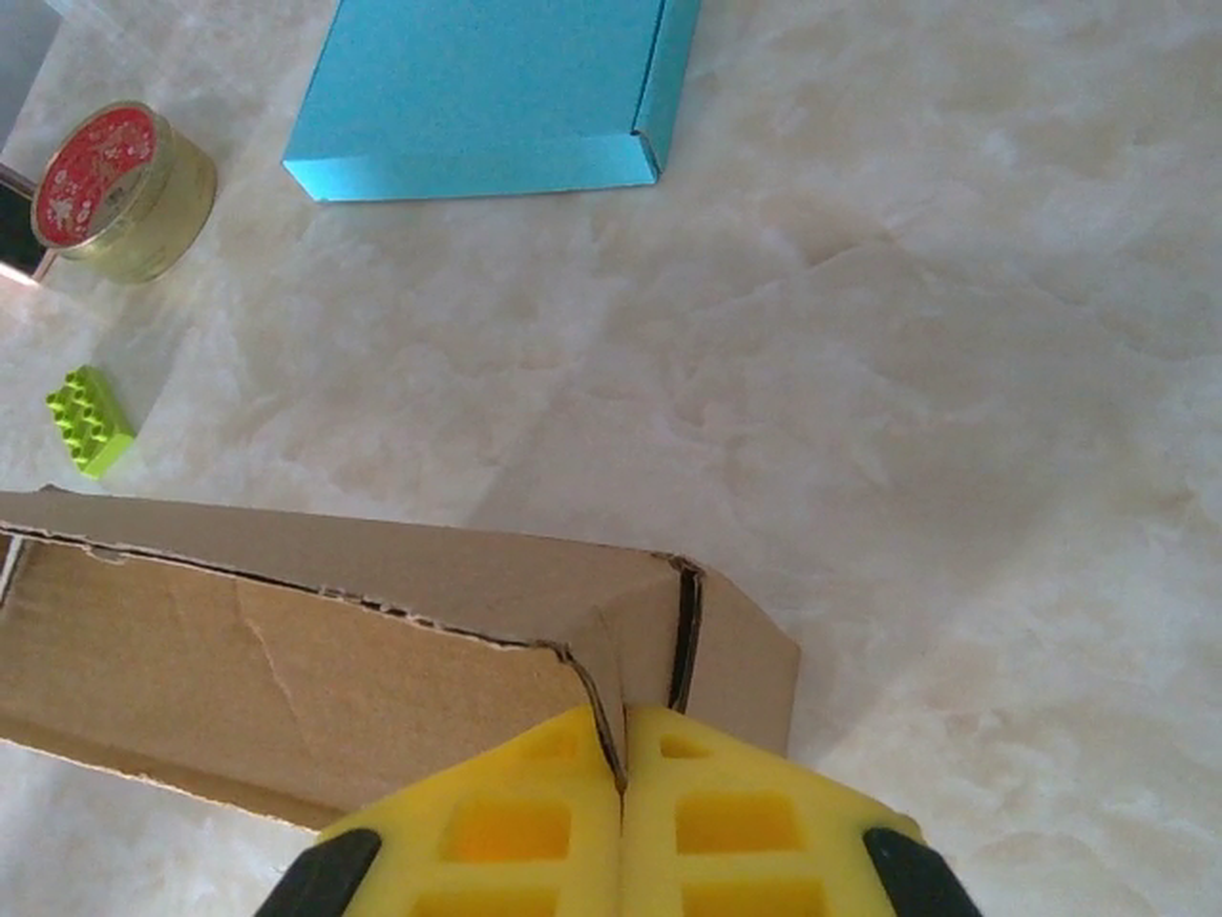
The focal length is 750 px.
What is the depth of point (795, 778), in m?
0.073
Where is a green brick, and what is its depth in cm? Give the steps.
Pixel: (86, 415)
Opposite edges: (61, 436), (119, 407)
Apparent size = √((119 − 61)² + (436 − 407)²) = 65 px
Physical size ≈ 3.4 cm
Distance from the camera = focal length × physical size ÷ apparent size = 750 × 3.4 ÷ 65 = 39.2 cm
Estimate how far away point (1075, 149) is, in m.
0.264
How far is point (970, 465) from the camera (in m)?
0.246
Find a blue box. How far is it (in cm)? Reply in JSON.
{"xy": [440, 96], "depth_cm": 34.8}
